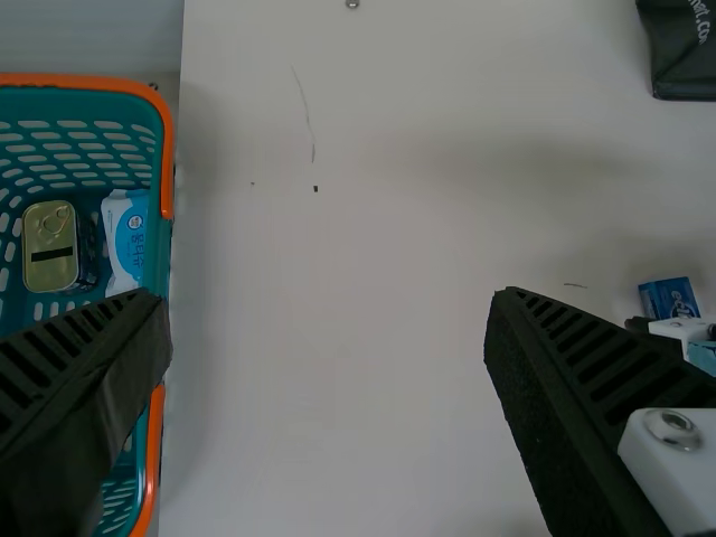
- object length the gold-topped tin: 0.102 metres
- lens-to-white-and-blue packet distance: 0.473 metres
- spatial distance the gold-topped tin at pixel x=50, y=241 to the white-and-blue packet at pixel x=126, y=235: 0.082 metres
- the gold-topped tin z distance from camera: 0.469 metres
